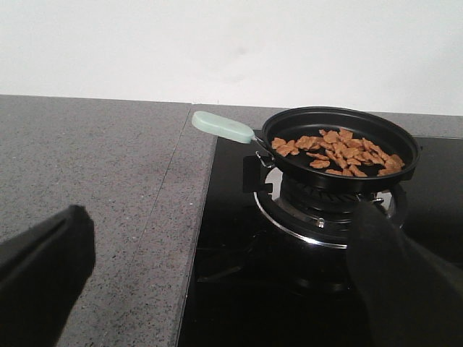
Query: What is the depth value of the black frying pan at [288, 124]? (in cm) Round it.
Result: approximately 45cm
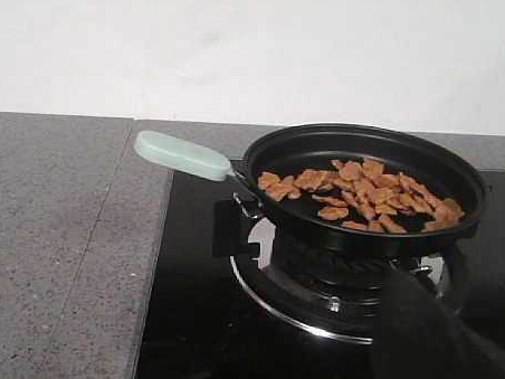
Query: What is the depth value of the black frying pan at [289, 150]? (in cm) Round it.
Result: approximately 45cm
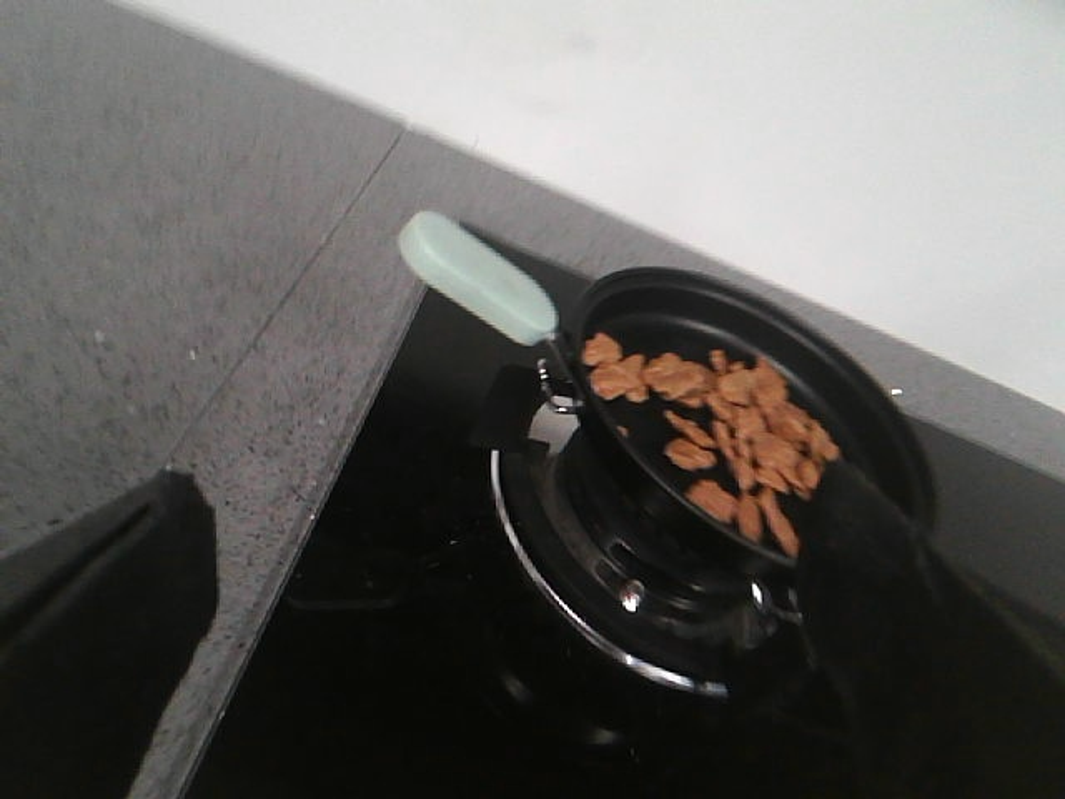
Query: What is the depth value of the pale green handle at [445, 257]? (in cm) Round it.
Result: approximately 27cm
